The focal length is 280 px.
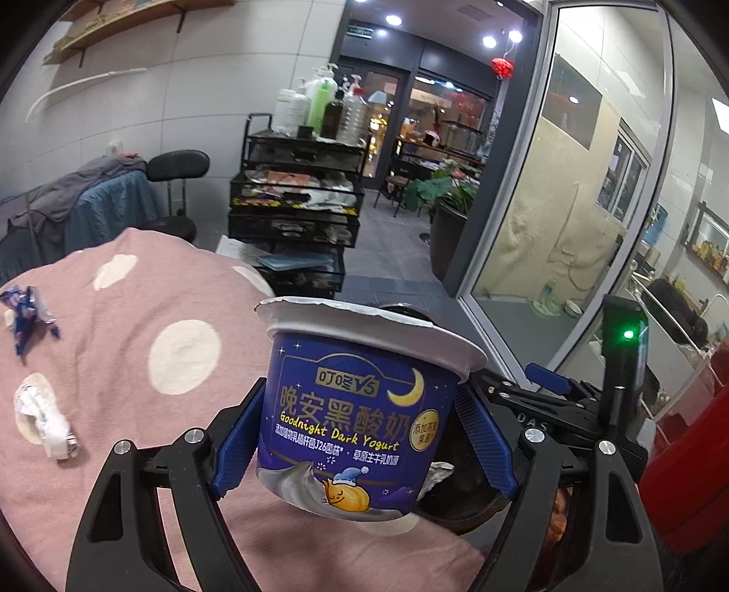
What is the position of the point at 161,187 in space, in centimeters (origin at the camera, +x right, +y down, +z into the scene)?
(-93.2, -54.0, 94.3)

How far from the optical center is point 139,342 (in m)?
0.182

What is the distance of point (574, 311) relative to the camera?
1.936m

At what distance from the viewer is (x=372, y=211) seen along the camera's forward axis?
3.282 m

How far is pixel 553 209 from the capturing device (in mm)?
1425

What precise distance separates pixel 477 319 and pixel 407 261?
940 millimetres

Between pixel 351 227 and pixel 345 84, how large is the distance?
0.464 meters

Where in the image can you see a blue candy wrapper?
(27, 314)

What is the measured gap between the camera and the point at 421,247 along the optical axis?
2.682m

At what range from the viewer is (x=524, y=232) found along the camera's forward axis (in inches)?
59.08

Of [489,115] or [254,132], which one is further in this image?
[489,115]

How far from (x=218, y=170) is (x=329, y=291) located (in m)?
0.841

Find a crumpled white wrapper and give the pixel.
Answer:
(43,419)

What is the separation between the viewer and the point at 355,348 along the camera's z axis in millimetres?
78

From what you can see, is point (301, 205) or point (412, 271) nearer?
point (301, 205)

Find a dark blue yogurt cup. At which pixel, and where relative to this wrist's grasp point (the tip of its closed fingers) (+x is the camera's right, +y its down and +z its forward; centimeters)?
(355, 410), offset (-0.3, -0.5, -5.6)

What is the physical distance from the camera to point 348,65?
117.45 inches

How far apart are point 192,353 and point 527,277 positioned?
2.014 meters

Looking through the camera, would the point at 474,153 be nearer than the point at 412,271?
No

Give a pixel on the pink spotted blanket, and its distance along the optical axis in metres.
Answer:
[182, 351], 0.190 metres

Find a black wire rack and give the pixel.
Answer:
[296, 214]

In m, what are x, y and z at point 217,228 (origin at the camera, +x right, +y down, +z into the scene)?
(-0.728, -0.377, 1.197)
